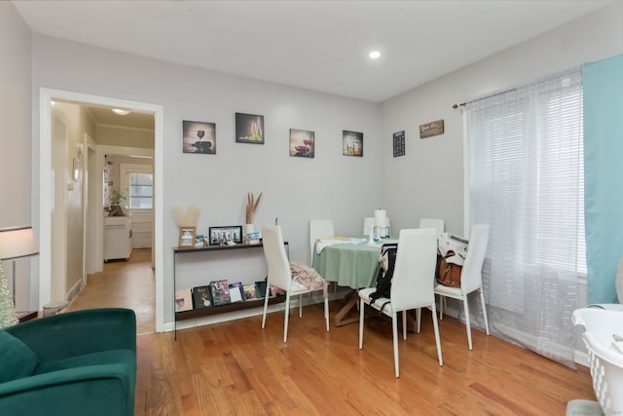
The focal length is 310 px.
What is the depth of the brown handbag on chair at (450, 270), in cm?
282.0
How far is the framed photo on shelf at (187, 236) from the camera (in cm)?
297.9
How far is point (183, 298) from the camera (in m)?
3.02
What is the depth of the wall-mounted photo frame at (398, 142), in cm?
398.0
